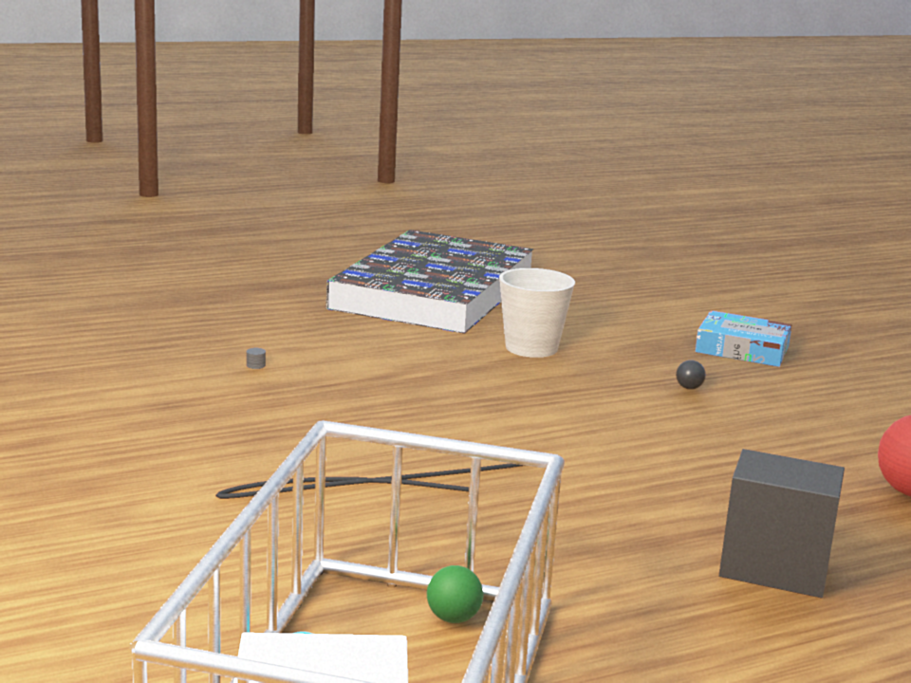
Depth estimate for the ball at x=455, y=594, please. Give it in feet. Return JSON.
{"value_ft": 3}
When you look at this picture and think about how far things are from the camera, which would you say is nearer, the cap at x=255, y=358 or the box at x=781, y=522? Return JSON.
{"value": "box"}
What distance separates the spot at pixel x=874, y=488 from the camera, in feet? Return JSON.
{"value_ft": 4}
